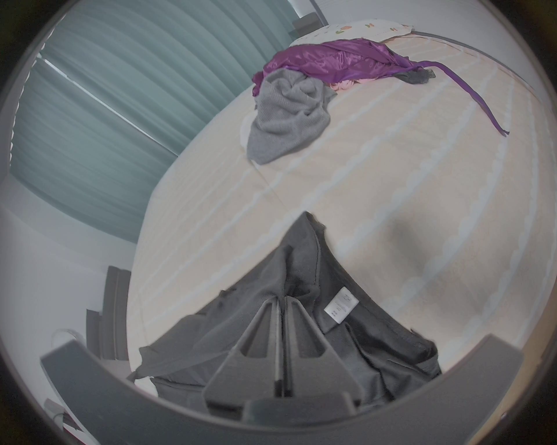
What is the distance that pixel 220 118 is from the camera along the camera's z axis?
2.470ft

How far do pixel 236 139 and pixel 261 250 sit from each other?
1.252 feet

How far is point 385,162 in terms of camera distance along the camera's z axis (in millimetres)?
158

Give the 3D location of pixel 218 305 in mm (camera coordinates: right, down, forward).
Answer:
(-88, 122, 194)

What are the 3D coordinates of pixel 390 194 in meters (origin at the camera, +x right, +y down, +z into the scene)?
(0.126, -0.032, 0.143)

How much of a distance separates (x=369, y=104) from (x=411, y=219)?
23.4cm

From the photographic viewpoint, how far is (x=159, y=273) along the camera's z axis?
377 mm

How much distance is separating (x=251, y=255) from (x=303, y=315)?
154mm

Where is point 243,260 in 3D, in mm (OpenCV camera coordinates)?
(-53, 57, 219)

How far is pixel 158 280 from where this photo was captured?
0.366 m

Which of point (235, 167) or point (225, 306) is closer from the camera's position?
point (225, 306)

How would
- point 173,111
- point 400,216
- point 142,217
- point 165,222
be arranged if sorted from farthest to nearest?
1. point 142,217
2. point 173,111
3. point 165,222
4. point 400,216

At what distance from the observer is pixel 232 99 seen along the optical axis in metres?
1.069

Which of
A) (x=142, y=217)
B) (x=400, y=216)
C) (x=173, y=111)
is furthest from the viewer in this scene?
(x=142, y=217)

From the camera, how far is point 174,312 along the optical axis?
266 mm

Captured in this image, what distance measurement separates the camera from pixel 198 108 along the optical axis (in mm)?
1016

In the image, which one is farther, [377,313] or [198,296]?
[198,296]

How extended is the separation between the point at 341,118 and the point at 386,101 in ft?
0.316

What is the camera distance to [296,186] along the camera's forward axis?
0.219 metres

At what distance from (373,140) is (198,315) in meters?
0.390

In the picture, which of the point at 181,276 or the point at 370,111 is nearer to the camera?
the point at 370,111

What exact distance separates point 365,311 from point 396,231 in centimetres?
8.4

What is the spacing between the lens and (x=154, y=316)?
31.7 cm
